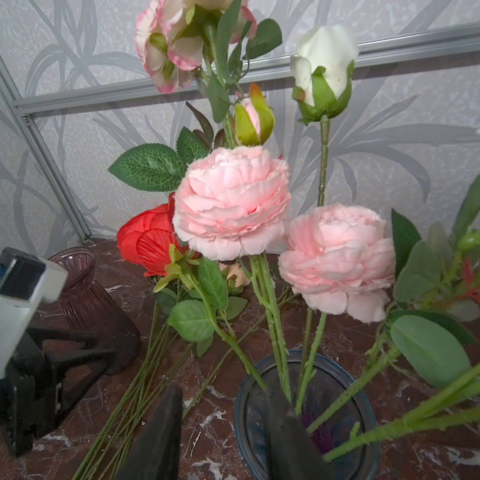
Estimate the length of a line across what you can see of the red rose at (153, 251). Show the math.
True size ≈ 5.3 cm
Edges: (139, 214), (163, 275)
Apparent size = sqrt((163 - 139)^2 + (275 - 214)^2) = 66 px
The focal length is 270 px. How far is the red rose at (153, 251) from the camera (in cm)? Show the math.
Depth = focal length * true size / apparent size = 270 * 5.3 / 66 = 21.7 cm
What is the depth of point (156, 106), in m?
0.611
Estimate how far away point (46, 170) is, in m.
0.816
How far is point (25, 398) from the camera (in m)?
0.210
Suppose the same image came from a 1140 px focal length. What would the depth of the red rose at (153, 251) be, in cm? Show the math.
Depth = focal length * true size / apparent size = 1140 * 5.3 / 66 = 91.5 cm
